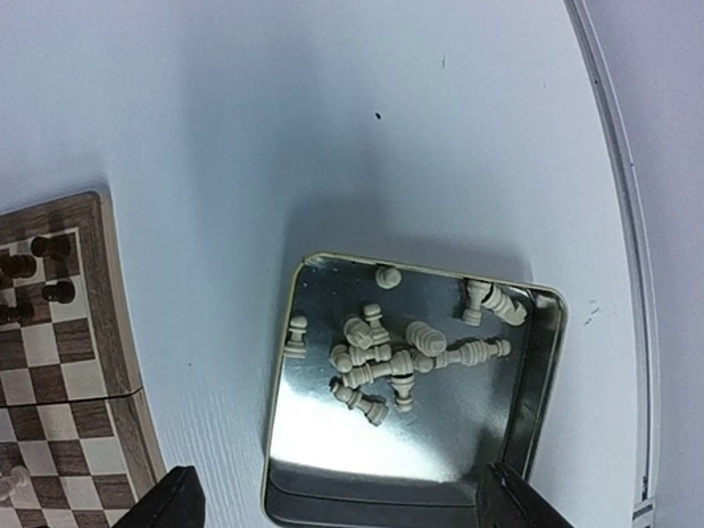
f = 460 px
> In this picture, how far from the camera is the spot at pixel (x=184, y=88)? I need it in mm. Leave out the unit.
310
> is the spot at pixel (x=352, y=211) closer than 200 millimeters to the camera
Nope
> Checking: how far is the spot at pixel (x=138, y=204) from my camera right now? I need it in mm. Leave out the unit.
306
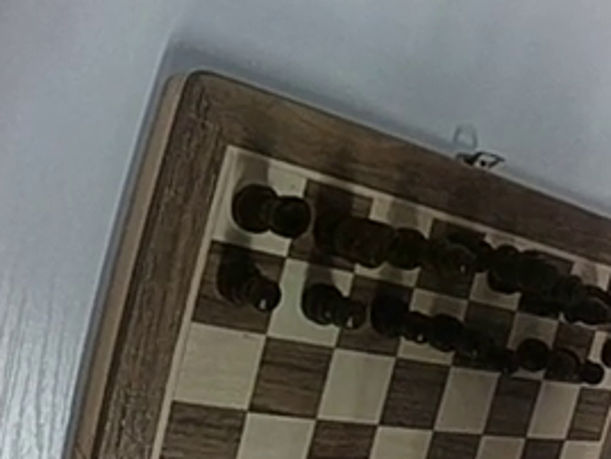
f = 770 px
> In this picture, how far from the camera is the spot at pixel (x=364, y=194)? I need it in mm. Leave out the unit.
297
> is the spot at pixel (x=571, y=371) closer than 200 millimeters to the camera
Nope
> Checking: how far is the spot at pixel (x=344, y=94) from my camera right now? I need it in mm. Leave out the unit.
314
